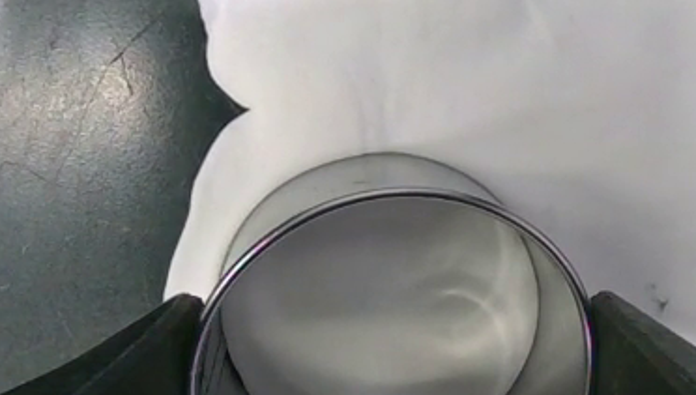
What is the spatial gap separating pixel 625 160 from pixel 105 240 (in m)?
0.102

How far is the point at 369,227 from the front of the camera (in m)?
0.155

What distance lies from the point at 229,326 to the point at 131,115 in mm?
44

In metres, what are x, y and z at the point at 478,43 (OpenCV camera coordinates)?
(0.024, -0.028, 0.146)

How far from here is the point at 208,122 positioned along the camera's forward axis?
15.6cm

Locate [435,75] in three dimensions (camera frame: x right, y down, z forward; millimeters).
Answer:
(16, -22, 149)

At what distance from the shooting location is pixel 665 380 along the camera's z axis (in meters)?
0.099

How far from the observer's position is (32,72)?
0.152m

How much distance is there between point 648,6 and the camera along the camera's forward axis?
143mm

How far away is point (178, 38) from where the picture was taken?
15.1cm

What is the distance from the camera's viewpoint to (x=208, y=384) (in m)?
0.149

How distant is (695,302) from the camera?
155 millimetres

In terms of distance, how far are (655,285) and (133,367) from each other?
10.0 cm

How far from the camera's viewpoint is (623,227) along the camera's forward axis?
0.154 metres

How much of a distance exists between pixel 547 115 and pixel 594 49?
0.047ft

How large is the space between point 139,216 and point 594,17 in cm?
9.4

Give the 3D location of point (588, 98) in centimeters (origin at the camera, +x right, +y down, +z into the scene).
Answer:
(4.4, -1.8, 14.7)

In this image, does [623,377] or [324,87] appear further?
[324,87]
